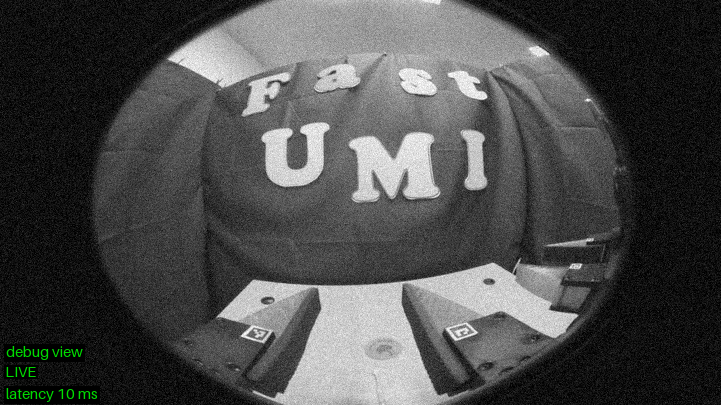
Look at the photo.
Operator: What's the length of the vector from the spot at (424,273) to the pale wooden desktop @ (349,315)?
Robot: 51.6cm
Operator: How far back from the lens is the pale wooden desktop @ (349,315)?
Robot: 52.8cm
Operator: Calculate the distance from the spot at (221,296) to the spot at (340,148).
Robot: 141.2cm
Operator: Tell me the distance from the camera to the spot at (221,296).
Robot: 87.0cm
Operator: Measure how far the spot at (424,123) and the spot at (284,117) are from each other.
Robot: 76.9cm
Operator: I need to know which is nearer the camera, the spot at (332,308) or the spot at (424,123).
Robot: the spot at (332,308)
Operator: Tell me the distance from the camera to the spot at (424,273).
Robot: 87.3cm
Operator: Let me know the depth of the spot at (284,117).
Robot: 84.2cm
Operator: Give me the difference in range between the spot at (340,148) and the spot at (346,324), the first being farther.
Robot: 37.0cm
